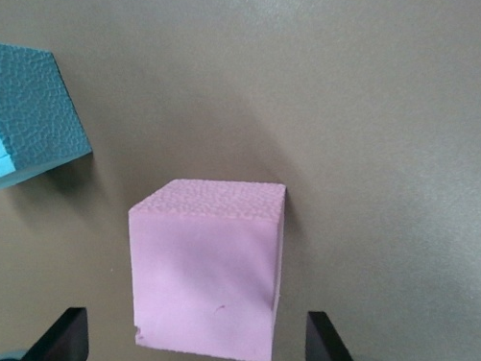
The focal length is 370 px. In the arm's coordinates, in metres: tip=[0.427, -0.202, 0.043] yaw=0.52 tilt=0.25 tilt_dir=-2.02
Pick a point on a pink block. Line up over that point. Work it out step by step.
Pink block: pixel (205, 237)
Spot straight below the gripper: (197, 330)
Error right in the image ≈ 0.007 m
Error up in the image ≈ 0.047 m
Image right, in the arm's axes = (cos(yaw), sin(yaw)) = (cos(0.52), sin(0.52)) = (0.868, 0.497)
Image up, in the arm's axes = (-sin(yaw), cos(yaw)) = (-0.497, 0.868)
Move = error right × image right + error up × image up = 0.007 × (0.868, 0.497) + 0.047 × (-0.497, 0.868) = (-0.017, 0.044) m
New position = tip + move = (0.427, -0.202) + (-0.017, 0.044) = (0.410, -0.158) m
Distance to move = √((-0.017)² + 0.044²) = 0.047 m
Lined up before moving (within 0.02 m)? 0.047 ≥ 0.02, so no
